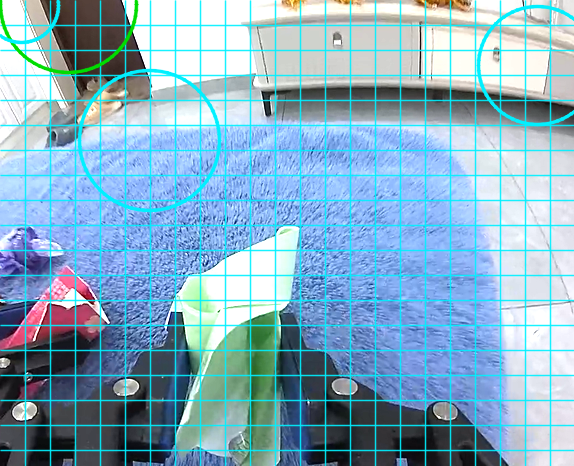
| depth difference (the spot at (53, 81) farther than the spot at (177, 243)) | 165.7 cm. |
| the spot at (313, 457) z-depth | 6.3 cm. |
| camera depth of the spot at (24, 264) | 18.9 cm. |
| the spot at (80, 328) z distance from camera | 13.9 cm. |
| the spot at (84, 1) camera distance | 158.5 cm. |
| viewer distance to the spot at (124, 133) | 144.3 cm. |
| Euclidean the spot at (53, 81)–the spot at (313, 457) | 271.4 cm. |
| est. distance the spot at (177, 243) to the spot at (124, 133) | 150.4 cm. |
